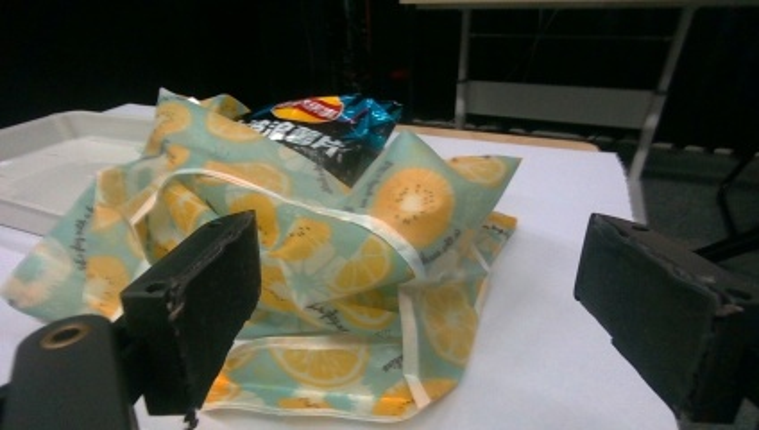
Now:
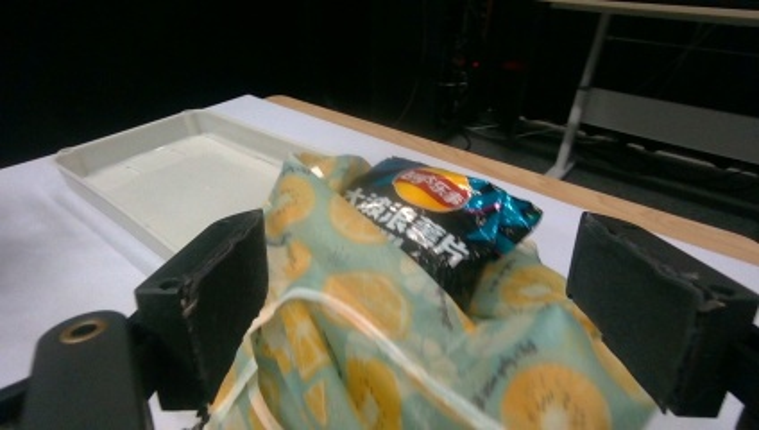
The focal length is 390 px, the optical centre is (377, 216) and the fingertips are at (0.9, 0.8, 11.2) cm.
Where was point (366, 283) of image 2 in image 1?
[247, 169]
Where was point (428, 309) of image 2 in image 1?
[309, 180]
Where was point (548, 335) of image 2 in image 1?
[400, 152]
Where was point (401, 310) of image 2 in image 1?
[284, 183]
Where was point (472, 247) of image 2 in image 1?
[347, 142]
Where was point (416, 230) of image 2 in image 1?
[294, 135]
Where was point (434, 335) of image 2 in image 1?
[316, 197]
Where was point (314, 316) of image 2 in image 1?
[194, 189]
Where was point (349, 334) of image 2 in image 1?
[228, 186]
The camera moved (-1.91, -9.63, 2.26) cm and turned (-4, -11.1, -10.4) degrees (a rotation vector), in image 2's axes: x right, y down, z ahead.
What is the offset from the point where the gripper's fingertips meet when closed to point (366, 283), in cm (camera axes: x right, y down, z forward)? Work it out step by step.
Match in image 1: (247, 169)
Lens distortion: small
Without the rotation = (247, 169) rotated by (4, 11.1, 10.4) degrees = (338, 128)
Shift in y = 128 - 283 = -155 px
Pixels from centre = 128 - 216 = -88 px
Depth = (focal length × move down - pixels from centre × move ahead) / shift = (390 × (-9.63) - (-88) × 2.26) / (-155) = (-3755.7 - (-198.88)) / (-155) = -3556.82 / (-155) = 22.9 cm
Right of the camera = (x - centre x) × depth / focal length = (366 - 377) × 22.9 / 390 = -0.6 cm
Down from the camera = (y - centre y) × depth / focal length = (283 - 216) × 22.9 / 390 = 3.9 cm
From the fingertips = (right, down, depth) - fingertips = (-0.6, 3.9, 22.9) - (0.9, 0.8, 11.2) = (-1.5, 3.1, 11.7) cm
If I closed now, would that point be between the fingertips? no
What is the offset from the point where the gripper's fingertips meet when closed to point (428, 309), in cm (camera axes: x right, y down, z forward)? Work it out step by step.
Match in image 1: (309, 180)
Lens distortion: small
Without the rotation = (309, 180) rotated by (4, 11.1, 10.4) degrees = (395, 148)
Shift in y = 148 - 309 = -161 px
Pixels from centre = 148 - 216 = -68 px
Depth = (focal length × move down - pixels from centre × move ahead) / shift = (390 × (-9.63) - (-68) × 2.26) / (-161) = (-3755.7 - (-153.68)) / (-161) = -3602.02 / (-161) = 22.4 cm
Right of the camera = (x - centre x) × depth / focal length = (428 - 377) × 22.4 / 390 = 2.9 cm
Down from the camera = (y - centre y) × depth / focal length = (309 - 216) × 22.4 / 390 = 5.3 cm
From the fingertips = (right, down, depth) - fingertips = (2.9, 5.3, 22.4) - (0.9, 0.8, 11.2) = (2.0, 4.5, 11.2) cm
If I closed now, would that point be between the fingertips? no
